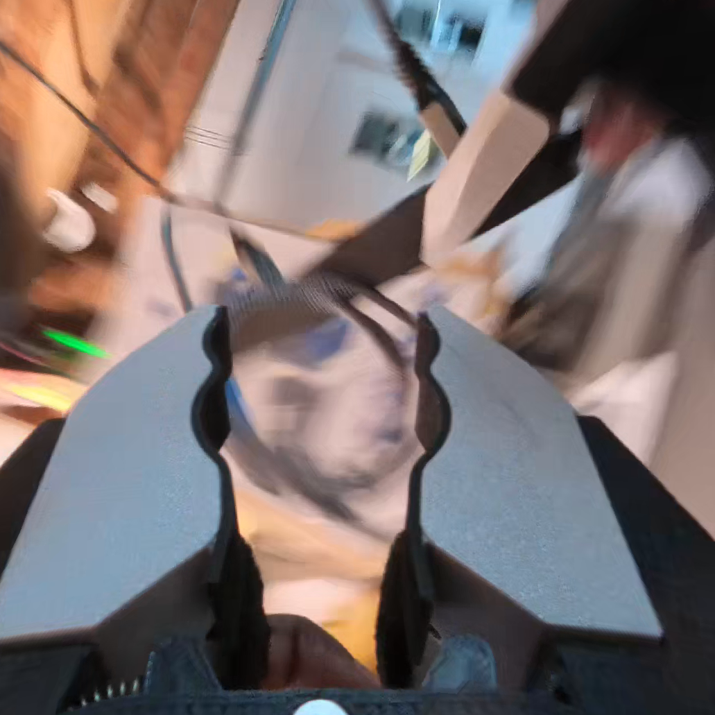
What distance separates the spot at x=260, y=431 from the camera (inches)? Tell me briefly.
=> In this image, the depth of the spot at x=260, y=431 is roughly 23.9 in.
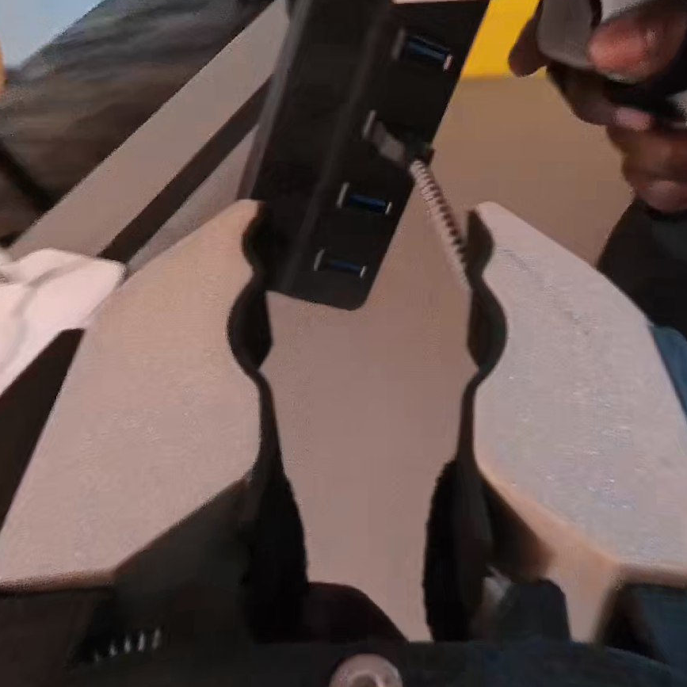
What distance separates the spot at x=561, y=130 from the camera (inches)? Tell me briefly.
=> In this image, the depth of the spot at x=561, y=130 is roughly 15.0 in.
